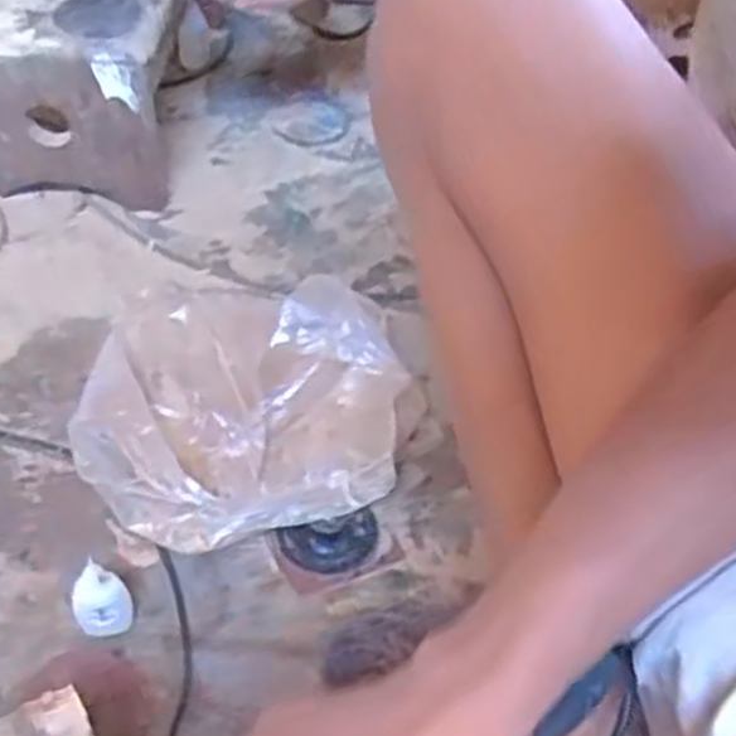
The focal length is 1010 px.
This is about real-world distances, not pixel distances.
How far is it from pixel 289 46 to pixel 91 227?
42.7 cm

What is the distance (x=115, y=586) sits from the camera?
2.385 feet

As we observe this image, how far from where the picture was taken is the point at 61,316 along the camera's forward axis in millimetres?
1001

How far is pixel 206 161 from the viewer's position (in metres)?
1.172

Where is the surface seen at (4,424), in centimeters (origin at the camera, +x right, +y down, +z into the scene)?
(-33.6, 5.2, 90.0)

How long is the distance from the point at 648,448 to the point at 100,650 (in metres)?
0.504

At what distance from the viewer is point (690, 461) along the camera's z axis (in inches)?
15.71

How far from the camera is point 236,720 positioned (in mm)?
729

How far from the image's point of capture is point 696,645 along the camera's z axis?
45.6 centimetres

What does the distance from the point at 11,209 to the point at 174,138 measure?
211 millimetres

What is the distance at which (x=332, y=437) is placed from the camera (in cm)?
84.9

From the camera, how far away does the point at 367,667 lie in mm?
704

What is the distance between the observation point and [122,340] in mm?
911

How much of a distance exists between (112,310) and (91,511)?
0.812 ft

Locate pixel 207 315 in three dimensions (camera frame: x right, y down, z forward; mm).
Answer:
(-146, -45, 901)

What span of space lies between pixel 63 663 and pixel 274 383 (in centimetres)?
28.6

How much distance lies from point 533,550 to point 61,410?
0.628 metres

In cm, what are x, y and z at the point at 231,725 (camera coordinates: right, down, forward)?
(-10.3, 26.8, 72.6)

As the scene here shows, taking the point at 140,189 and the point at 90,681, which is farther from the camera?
the point at 140,189
